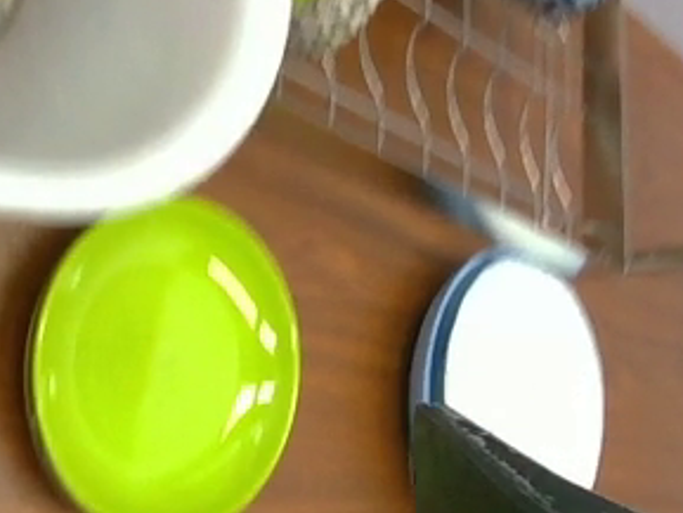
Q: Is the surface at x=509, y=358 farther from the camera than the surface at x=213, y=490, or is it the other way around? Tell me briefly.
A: Farther: the surface at x=509, y=358
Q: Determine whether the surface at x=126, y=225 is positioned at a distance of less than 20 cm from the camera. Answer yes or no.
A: no
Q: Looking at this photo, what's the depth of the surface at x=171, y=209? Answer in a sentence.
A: The depth is 41.4 cm.
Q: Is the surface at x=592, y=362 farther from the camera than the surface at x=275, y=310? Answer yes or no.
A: yes
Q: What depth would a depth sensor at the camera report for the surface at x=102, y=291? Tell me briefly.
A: Estimated at 38.9 cm.
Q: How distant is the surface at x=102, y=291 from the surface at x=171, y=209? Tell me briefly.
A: About 5.2 cm, straight-line.
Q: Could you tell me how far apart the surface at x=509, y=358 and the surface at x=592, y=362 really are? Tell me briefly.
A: approx 8.2 cm
